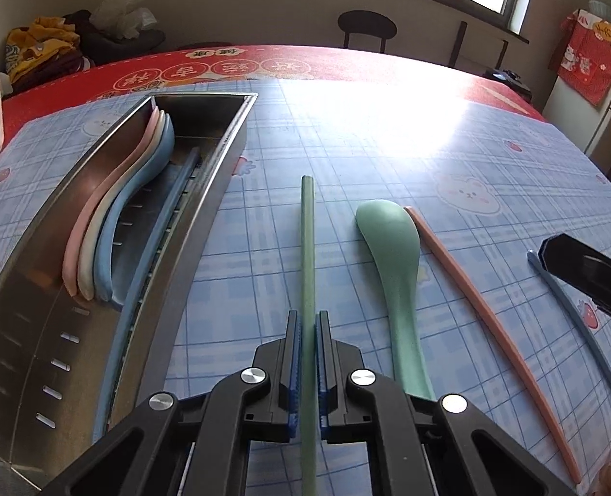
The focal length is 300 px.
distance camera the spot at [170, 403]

0.066 m

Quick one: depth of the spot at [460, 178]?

0.234 m

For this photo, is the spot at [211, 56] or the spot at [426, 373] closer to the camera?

the spot at [426, 373]

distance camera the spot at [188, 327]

0.129 m

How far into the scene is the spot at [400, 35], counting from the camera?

1.055 m

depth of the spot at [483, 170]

0.252 m

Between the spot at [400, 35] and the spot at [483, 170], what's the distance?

1.227 m

